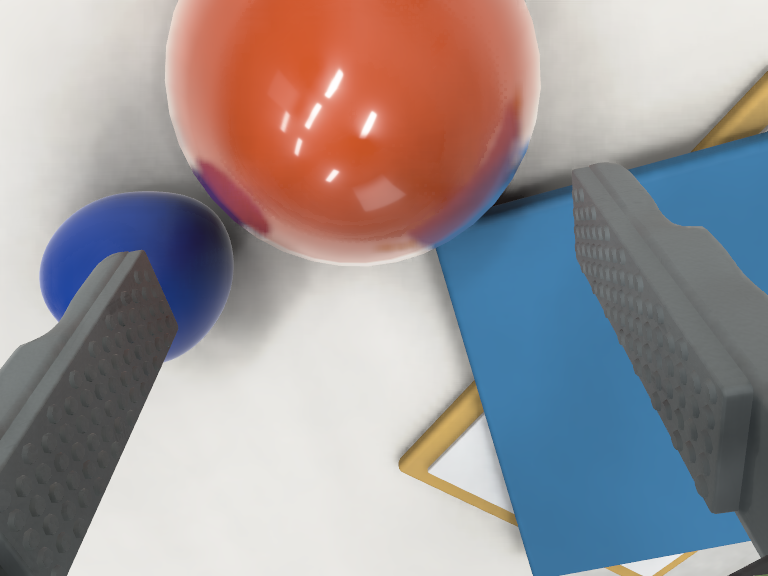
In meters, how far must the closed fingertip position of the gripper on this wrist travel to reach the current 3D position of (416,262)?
0.105

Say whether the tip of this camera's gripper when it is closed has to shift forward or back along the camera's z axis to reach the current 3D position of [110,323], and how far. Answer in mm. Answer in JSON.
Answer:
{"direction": "back", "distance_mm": 24}

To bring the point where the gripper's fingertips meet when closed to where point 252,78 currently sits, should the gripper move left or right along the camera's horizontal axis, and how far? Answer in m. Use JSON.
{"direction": "left", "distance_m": 0.022}

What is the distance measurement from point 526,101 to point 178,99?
0.278 feet

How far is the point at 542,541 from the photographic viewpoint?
30.3 centimetres

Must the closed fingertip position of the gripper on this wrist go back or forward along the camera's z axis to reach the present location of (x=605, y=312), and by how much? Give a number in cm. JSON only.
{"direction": "back", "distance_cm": 2.3}

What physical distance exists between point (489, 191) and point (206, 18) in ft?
0.254

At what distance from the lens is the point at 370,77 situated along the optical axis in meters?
0.128

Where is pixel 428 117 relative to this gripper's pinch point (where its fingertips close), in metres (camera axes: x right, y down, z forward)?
(0.014, -0.026, -0.012)

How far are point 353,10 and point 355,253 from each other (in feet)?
0.190

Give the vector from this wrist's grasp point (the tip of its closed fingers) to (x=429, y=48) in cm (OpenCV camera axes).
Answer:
(1.4, -4.0, -1.4)

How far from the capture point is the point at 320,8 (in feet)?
0.424

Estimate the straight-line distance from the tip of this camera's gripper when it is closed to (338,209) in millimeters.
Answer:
11

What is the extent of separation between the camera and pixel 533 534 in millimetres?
301

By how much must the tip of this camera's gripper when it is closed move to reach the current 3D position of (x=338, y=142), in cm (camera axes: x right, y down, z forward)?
(-0.4, -2.0, -1.6)

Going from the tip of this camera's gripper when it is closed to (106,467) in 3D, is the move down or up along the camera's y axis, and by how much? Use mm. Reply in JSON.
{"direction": "down", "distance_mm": 40}

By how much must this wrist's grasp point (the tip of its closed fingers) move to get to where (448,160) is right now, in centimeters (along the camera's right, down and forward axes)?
(1.9, -1.9, -0.4)

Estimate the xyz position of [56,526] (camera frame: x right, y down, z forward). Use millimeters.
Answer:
(-49, 36, 97)

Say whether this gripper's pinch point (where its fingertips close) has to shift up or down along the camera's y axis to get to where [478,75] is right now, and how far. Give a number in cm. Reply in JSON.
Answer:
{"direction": "up", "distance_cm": 3.7}

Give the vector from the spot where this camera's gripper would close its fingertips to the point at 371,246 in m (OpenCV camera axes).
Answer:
(0.002, -0.002, 0.013)
